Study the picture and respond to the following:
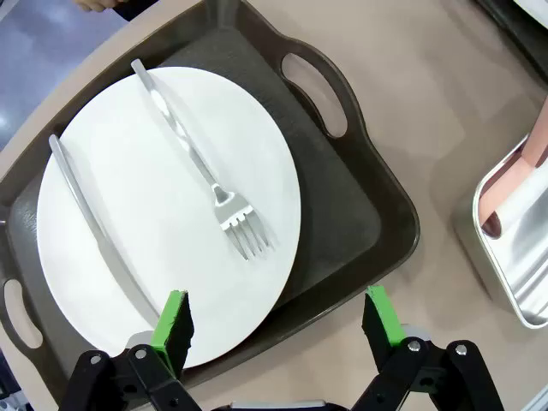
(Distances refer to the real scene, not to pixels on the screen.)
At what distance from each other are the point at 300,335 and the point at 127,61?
0.285m

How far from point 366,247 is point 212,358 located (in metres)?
0.144

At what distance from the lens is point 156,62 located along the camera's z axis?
264 millimetres

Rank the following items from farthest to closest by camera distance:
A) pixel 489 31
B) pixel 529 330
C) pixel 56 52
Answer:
pixel 56 52 > pixel 489 31 > pixel 529 330

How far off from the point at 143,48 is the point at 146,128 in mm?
83

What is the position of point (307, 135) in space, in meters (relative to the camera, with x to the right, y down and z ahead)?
(0.028, -0.060, 0.245)

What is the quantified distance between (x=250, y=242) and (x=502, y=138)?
24.4 cm

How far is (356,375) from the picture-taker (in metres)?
0.221

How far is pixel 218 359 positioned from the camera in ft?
0.741

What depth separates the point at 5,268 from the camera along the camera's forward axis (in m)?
0.252

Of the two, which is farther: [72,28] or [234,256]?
[72,28]

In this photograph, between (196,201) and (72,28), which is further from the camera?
(72,28)

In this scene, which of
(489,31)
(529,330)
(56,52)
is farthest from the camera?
(56,52)

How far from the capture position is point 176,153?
239 millimetres

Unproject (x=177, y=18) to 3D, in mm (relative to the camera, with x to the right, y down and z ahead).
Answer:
(-88, -177, 239)

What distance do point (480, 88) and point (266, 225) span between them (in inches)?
9.39

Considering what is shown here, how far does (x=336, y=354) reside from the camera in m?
0.225

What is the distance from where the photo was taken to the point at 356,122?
21.1 centimetres

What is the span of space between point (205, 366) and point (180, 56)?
0.916 feet

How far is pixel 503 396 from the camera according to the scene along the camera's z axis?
0.651ft

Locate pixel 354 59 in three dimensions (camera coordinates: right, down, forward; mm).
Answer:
(73, -135, 249)

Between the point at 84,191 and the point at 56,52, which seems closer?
the point at 84,191

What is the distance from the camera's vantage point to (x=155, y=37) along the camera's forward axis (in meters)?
0.243
